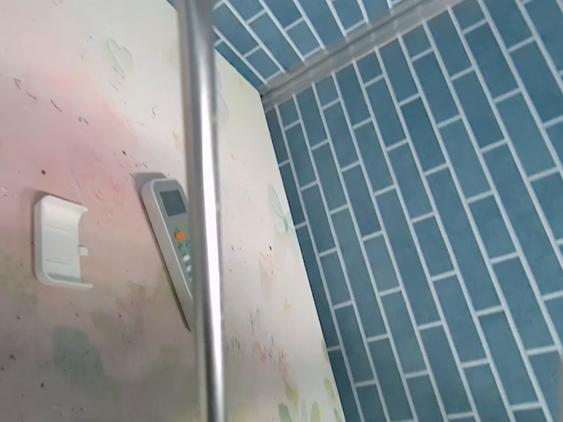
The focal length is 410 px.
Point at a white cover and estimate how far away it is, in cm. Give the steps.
Position in the image: (60, 249)
Opposite edges: (60, 198), (63, 286)
Apparent span = sqrt((63 - 60)^2 + (286 - 198)^2) = 88 px
True span ≈ 5.6 cm
Distance = focal length * true span / apparent span = 410 * 5.6 / 88 = 26.1 cm
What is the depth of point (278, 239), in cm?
62.2
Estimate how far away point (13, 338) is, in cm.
22.8
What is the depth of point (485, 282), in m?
0.605
